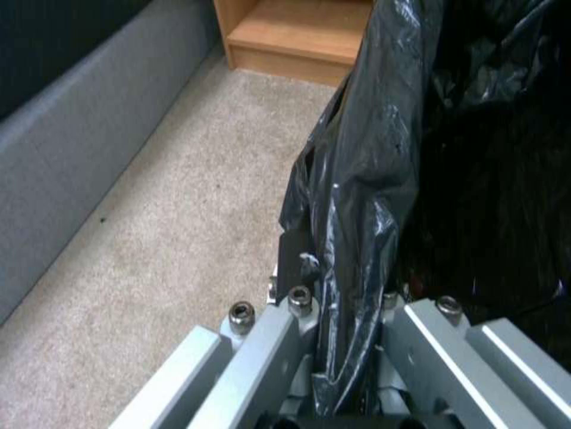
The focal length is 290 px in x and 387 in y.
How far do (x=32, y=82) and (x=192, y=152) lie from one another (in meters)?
0.28

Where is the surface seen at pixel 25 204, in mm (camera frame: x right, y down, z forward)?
(-427, -23, 473)

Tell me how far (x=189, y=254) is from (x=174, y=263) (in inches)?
1.09

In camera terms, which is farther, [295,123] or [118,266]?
[295,123]

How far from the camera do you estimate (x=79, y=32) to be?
0.49m

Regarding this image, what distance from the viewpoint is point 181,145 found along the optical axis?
66.1 cm

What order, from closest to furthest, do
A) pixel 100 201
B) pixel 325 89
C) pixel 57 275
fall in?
pixel 57 275
pixel 100 201
pixel 325 89

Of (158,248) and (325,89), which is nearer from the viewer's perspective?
(158,248)

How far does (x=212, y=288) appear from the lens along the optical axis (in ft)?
1.56

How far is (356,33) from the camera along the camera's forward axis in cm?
64.8

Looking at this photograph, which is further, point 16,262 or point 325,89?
point 325,89

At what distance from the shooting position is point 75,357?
45.6 cm

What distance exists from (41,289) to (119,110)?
0.29 metres

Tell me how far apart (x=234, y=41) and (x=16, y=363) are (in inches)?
25.44

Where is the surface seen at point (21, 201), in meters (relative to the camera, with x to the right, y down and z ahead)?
(-0.428, -0.026, 0.465)

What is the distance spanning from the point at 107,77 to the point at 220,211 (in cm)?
28.9

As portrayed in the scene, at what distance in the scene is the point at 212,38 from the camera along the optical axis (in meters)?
0.82

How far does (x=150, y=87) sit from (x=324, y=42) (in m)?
0.40

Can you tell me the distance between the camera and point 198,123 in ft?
2.26

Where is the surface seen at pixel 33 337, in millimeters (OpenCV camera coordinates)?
(-422, 144, 481)

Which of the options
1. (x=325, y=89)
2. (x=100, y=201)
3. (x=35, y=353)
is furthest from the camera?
(x=325, y=89)

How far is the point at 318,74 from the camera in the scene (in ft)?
2.22

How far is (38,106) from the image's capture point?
17.89 inches
